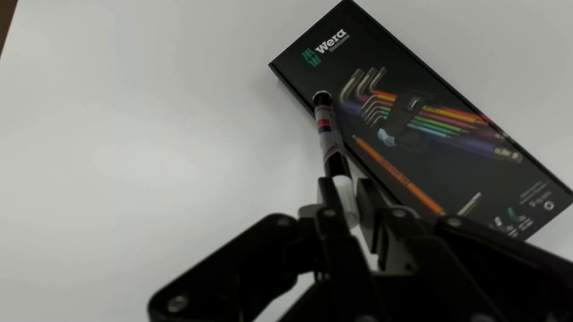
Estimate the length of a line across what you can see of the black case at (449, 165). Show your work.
Real span ~ 24.2 cm
Opposite edges: (300, 36), (530, 236)
Span in pixels = sqrt((530 - 300)**2 + (236 - 36)**2) = 305 px
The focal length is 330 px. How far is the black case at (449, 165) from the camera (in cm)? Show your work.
Depth = focal length * real span / span in pixels = 330 * 24.2 / 305 = 26.2 cm
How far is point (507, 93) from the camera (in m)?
0.286
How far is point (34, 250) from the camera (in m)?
0.369
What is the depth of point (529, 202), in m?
0.229
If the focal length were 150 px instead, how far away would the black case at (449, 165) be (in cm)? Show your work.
Depth = focal length * real span / span in pixels = 150 * 24.2 / 305 = 11.9 cm
